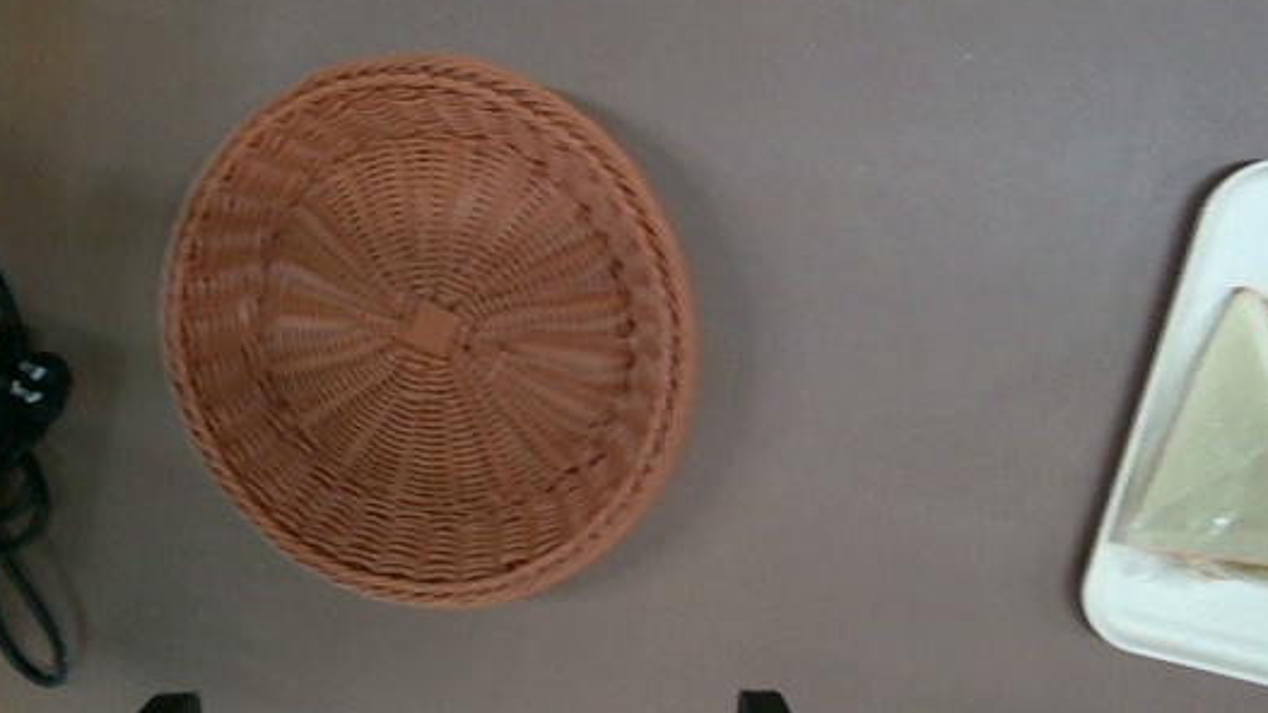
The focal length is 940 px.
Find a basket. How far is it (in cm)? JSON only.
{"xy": [430, 319], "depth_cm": 52.4}
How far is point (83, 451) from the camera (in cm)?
59.3
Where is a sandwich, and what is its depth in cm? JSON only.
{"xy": [1249, 492], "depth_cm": 47.3}
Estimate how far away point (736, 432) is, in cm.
52.1
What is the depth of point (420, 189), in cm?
51.3
